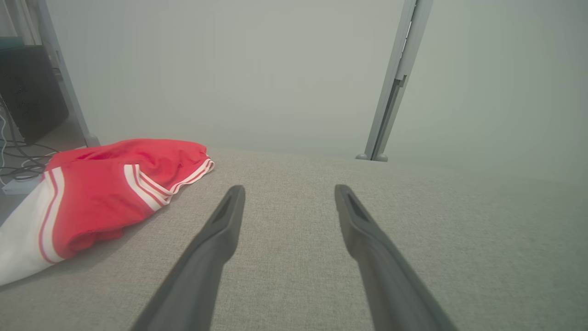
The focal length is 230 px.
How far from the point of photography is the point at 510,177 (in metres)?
0.47

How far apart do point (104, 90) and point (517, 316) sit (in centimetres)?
103.8

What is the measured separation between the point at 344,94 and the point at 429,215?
1.607 ft

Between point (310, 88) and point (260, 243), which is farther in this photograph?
point (310, 88)

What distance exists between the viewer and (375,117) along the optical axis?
73.2 cm

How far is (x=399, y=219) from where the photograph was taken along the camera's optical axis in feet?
0.99

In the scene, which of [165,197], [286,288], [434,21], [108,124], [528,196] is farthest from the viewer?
[108,124]

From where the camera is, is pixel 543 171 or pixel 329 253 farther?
pixel 543 171

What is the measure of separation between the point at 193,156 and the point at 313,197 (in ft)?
0.70

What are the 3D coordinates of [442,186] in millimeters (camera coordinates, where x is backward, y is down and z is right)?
(-391, 20, 260)

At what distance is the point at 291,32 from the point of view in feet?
2.00

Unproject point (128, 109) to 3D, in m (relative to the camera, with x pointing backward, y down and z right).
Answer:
(-0.730, -0.216, -0.547)

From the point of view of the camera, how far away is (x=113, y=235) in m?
0.24

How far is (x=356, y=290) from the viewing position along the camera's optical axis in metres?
0.21

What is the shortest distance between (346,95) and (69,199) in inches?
26.50

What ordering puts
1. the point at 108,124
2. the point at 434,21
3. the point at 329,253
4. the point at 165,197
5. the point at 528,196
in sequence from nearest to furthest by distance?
the point at 329,253 < the point at 165,197 < the point at 528,196 < the point at 434,21 < the point at 108,124

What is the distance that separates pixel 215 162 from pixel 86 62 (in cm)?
63.1

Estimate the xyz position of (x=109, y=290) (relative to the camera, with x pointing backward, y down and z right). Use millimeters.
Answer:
(-199, 106, -170)

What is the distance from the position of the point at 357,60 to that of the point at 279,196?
0.52 m

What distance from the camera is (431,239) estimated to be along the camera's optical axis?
0.896 feet

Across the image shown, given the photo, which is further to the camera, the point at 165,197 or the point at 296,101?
the point at 296,101

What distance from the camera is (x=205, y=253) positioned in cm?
7.0

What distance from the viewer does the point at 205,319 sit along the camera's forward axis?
6.3 centimetres
